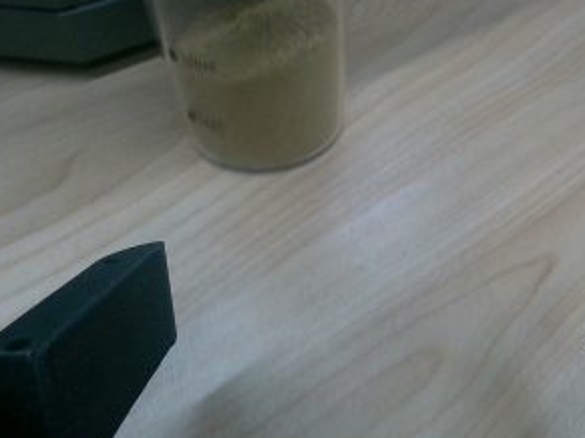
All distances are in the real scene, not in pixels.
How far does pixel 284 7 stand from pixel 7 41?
0.378 ft

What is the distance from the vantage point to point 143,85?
0.17 meters

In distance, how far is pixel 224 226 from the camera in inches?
5.09

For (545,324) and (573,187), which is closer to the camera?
(545,324)

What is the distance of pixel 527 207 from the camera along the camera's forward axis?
0.13 metres

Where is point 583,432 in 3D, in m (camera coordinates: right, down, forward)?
(0.063, 0.047, 0.087)

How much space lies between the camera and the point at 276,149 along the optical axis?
0.435 feet

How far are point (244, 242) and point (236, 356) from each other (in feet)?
0.11

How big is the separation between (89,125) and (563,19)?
0.21 meters

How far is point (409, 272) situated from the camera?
0.379ft

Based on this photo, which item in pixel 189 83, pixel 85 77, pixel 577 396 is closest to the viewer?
pixel 577 396

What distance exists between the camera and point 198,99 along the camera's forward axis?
0.13 m

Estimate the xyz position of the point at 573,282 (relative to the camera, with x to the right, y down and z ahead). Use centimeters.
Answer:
(7.6, 1.7, 11.0)

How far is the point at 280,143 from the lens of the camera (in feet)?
0.43

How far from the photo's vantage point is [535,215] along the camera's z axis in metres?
0.12

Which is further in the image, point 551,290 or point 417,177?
point 417,177

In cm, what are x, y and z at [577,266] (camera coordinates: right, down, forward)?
(7.9, 1.3, 11.3)

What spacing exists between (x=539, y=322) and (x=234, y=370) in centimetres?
7.6

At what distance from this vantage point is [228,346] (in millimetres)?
107

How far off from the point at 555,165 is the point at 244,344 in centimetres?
11.4

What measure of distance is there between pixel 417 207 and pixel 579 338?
0.06 metres

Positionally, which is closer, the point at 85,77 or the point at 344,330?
the point at 344,330

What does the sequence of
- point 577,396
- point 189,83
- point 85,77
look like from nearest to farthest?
point 577,396 < point 189,83 < point 85,77
